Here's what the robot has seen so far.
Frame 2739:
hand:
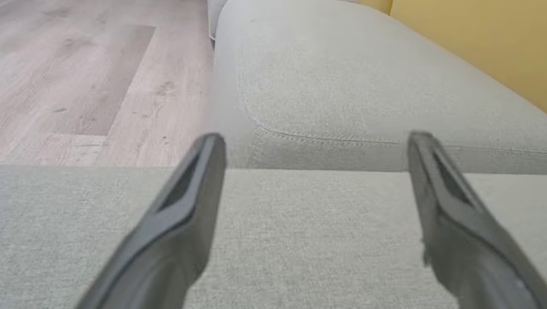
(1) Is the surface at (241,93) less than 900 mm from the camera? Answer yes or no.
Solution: yes
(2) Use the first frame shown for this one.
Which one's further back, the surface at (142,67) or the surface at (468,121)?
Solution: the surface at (142,67)
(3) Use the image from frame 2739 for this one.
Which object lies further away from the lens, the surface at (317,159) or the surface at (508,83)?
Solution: the surface at (508,83)
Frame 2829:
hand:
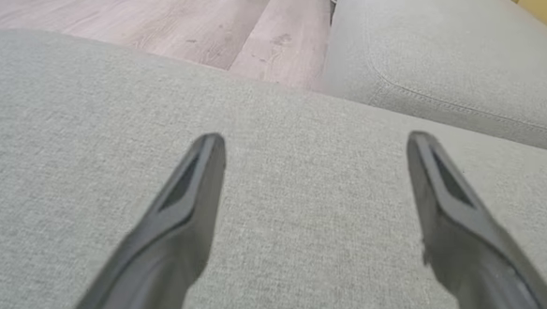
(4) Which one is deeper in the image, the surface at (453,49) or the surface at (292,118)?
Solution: the surface at (453,49)
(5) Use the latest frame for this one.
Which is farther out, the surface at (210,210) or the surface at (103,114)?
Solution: the surface at (103,114)
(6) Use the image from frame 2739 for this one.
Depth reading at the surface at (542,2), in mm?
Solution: 845 mm
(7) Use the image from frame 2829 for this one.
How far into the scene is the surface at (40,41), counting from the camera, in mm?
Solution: 409 mm
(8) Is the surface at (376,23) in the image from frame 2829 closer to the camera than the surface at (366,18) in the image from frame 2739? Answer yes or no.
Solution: yes
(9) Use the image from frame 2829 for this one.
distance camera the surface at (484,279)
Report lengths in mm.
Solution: 69 mm
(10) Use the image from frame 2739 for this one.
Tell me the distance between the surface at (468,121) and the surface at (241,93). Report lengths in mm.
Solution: 331 mm
